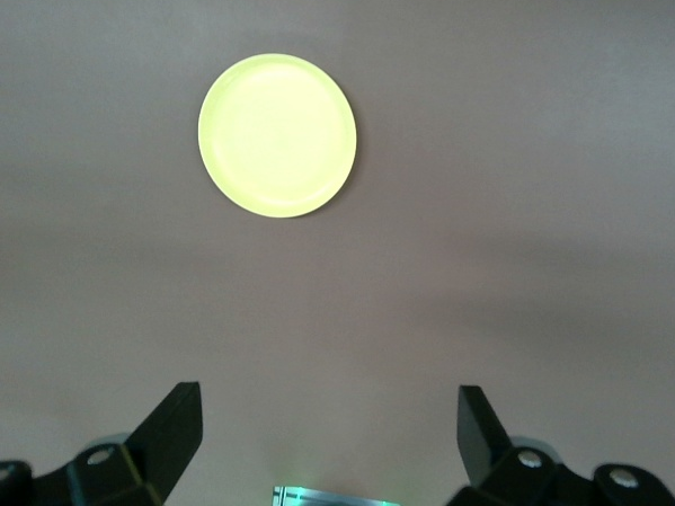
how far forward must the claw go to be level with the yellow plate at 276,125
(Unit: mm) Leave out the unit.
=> 362
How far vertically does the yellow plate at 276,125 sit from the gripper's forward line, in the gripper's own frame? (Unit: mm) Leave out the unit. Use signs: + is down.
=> -149
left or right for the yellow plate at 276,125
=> left
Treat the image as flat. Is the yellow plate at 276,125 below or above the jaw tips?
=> above
